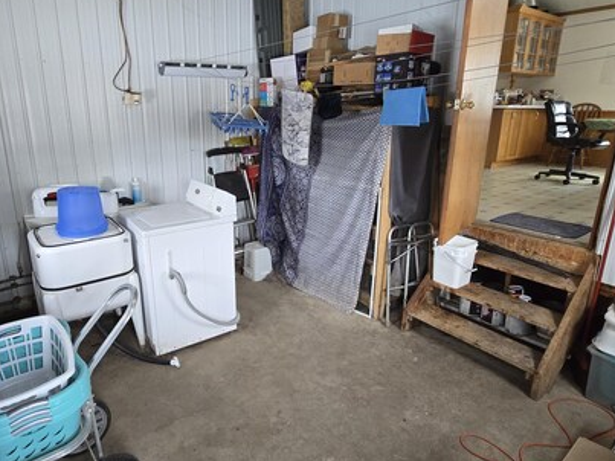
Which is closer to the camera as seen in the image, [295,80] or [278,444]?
[278,444]

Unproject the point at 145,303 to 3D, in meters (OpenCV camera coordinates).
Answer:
(-0.96, 0.43, 2.28)

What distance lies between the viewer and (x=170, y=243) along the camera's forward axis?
2170mm

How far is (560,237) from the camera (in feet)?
8.61

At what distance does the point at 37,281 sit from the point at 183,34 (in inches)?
87.0

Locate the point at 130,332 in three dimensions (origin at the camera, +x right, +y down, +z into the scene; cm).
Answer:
(-119, 67, 258)

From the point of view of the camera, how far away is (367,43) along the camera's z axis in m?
3.33

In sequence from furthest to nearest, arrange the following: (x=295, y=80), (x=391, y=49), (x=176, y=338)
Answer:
1. (x=295, y=80)
2. (x=391, y=49)
3. (x=176, y=338)

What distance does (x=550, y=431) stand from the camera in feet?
6.57

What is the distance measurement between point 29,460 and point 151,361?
1.12 metres

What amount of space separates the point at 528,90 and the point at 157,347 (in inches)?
281

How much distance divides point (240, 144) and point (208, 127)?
0.32 m

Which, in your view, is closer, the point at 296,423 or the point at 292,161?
the point at 296,423

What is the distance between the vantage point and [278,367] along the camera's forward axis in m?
2.36

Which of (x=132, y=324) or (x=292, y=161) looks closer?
(x=132, y=324)

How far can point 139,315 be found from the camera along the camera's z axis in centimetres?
235

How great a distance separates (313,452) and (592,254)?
1860 millimetres

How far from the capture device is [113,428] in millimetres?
1848

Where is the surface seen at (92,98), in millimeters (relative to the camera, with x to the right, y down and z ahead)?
(-1567, -955, 2756)

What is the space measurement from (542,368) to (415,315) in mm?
753

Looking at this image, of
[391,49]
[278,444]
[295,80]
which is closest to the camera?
[278,444]

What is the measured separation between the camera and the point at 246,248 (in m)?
3.53

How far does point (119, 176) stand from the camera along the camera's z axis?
3.02m
